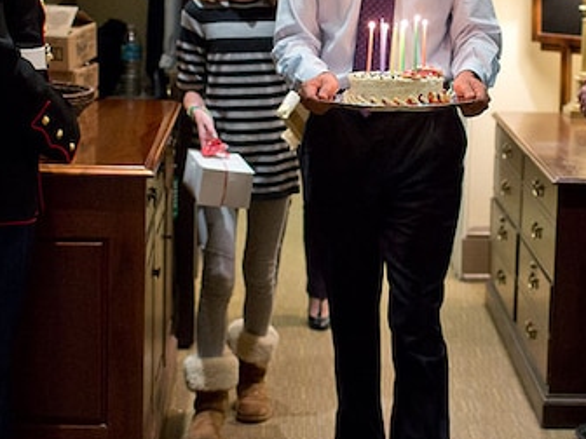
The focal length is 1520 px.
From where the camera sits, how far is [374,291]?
11.1ft

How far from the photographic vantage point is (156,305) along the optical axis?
3.77 meters

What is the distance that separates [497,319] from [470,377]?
54 cm

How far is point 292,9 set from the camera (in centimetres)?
329

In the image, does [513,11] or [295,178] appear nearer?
[295,178]

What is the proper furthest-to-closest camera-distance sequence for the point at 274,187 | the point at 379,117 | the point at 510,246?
the point at 510,246, the point at 274,187, the point at 379,117

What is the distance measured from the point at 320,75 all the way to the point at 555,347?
1.42m

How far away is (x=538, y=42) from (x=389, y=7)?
2.36 metres

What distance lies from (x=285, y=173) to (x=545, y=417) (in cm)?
98

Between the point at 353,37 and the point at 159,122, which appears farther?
the point at 159,122

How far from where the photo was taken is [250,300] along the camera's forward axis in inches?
163

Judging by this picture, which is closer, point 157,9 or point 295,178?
point 295,178

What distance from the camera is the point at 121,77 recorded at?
16.7ft

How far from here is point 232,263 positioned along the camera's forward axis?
13.4ft

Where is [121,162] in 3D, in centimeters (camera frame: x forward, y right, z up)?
(343, -38, 13)

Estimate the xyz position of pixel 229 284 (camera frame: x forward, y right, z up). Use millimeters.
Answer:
(4036, -166, -171)

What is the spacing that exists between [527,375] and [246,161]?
3.68ft

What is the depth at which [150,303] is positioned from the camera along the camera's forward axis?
3621mm

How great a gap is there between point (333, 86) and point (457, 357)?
6.51 ft

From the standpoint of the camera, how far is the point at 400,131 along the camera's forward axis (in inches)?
124

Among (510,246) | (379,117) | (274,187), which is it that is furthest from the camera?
(510,246)

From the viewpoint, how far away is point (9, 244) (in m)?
3.13

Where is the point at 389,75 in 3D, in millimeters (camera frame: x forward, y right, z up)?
(3045, 194, 289)
